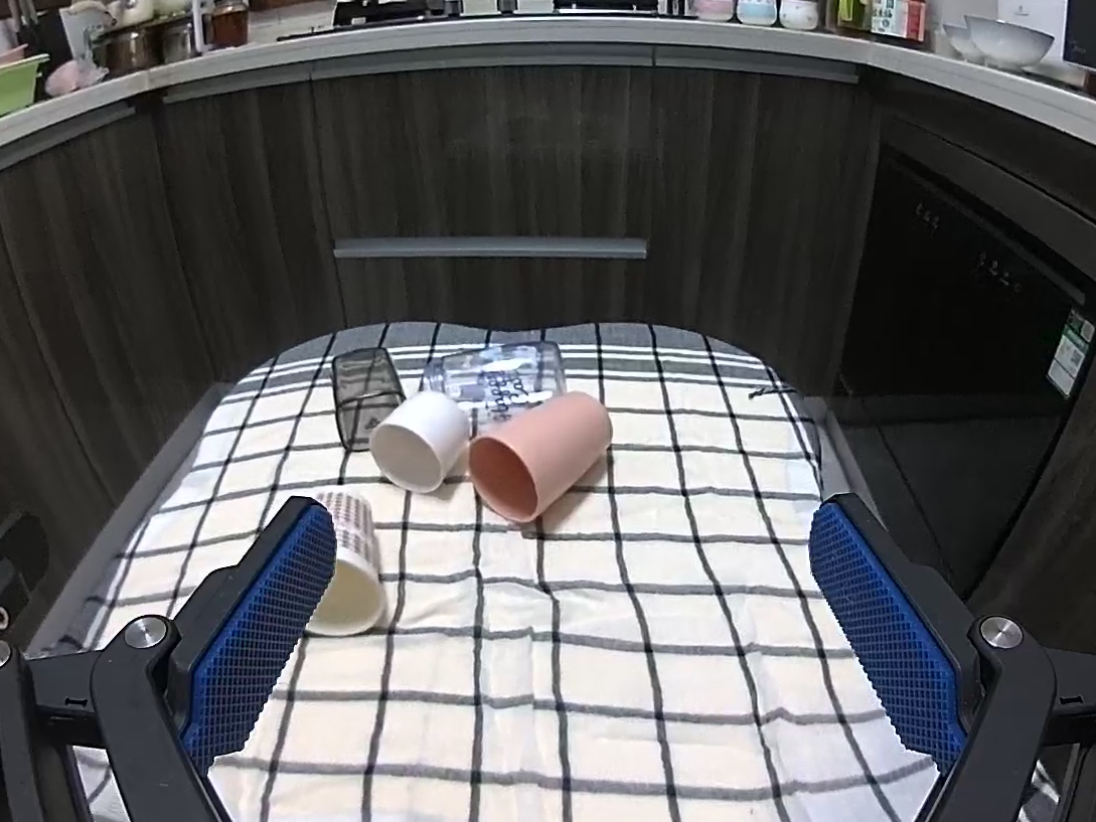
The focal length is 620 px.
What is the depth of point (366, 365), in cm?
55.6
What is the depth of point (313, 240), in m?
1.107
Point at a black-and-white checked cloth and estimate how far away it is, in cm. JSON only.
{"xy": [610, 720], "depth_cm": 30.9}
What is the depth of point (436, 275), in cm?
113.4
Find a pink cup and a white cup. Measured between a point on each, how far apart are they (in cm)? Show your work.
Pink cup: pixel (531, 457), depth ≈ 42.8 cm
White cup: pixel (420, 444), depth ≈ 45.8 cm
Gap in the image plane ≈ 8.8 cm
Depth gap = 45.8 - 42.8 = 3.0 cm
Total distance = √(gap in the image plane² + depth gap²) = √(8.8² + 3.0²) = 9.3 cm
